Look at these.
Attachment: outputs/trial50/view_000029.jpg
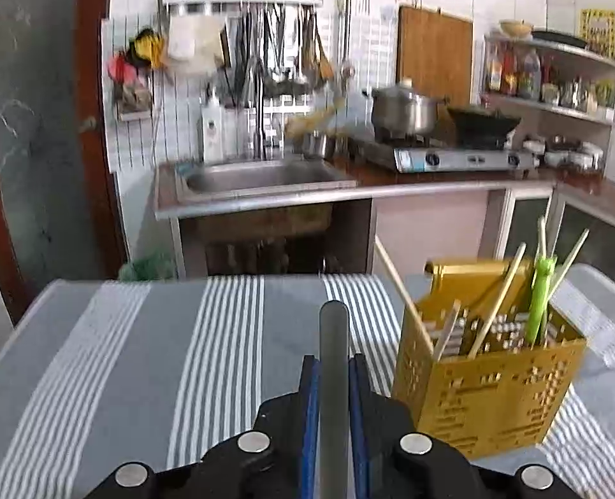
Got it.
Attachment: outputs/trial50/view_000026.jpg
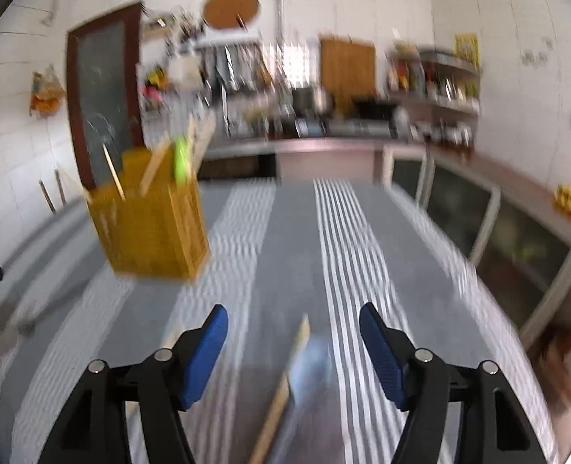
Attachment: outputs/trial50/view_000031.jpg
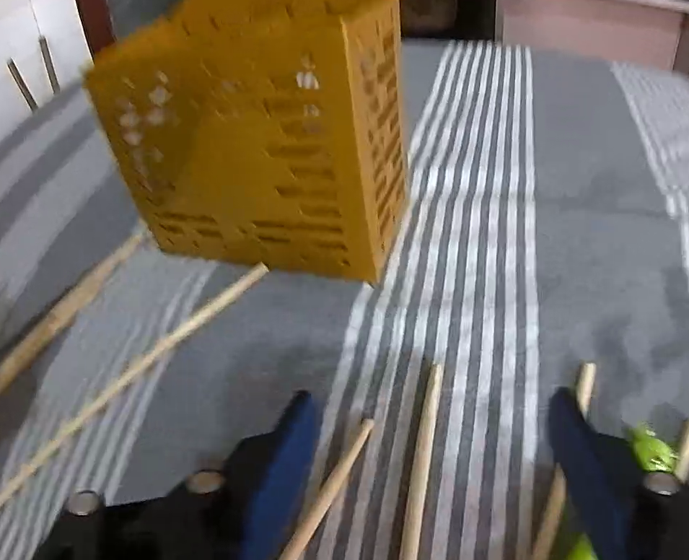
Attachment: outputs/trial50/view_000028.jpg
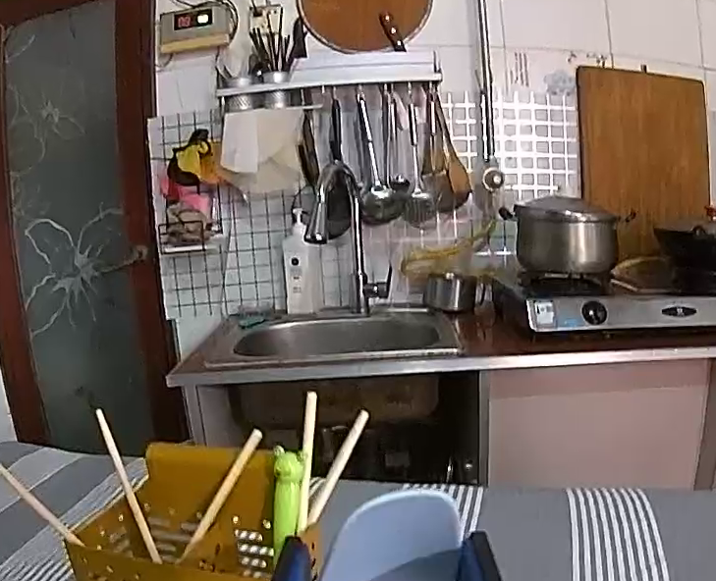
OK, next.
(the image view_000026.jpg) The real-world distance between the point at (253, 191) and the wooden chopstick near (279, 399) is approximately 456 millimetres.
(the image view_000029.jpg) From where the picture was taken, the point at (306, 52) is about 1402 millimetres away.
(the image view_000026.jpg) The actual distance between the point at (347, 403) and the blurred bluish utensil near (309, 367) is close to 51 millimetres.
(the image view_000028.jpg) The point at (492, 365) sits 1123 millimetres from the camera.
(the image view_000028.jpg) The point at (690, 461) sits 1238 millimetres from the camera.
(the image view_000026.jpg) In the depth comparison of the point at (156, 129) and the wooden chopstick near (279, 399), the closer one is the wooden chopstick near (279, 399).
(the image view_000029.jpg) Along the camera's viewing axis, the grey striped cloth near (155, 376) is 399 millimetres out.
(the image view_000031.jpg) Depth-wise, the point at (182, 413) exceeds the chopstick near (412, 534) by 51 millimetres.
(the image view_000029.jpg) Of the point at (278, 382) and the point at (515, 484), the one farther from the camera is the point at (278, 382).
